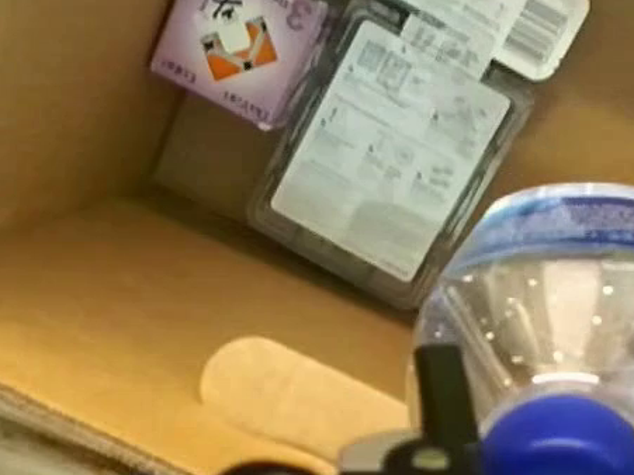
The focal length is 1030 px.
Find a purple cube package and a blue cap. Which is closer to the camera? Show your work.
Purple cube package: at (242, 27), depth ≈ 44.8 cm
Blue cap: at (567, 458), depth ≈ 15.7 cm
Comparison: 15.7 < 44.8
Closer to the camera: blue cap
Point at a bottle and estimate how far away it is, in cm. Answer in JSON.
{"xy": [574, 287], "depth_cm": 19.1}
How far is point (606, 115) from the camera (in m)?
0.499
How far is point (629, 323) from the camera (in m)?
0.187
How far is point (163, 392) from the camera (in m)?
0.335
